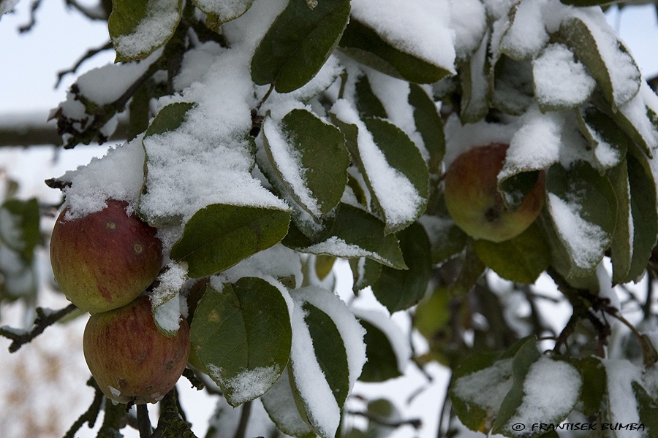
quick check: the spot at x=250, y=188 or the snow-covered leaf located at x=387, y=166 closer to cam? -> spot at x=250, y=188
distance from the apple located at x=104, y=258 to the green leaf located at x=243, y=337? Answer in cm. Roughly is fine. Number only. -> 9
Estimate the real-world distance between the snow-covered leaf located at x=387, y=166 and the spot at x=77, y=217. Answer in cm. Roughly is fine. Number only. -> 18
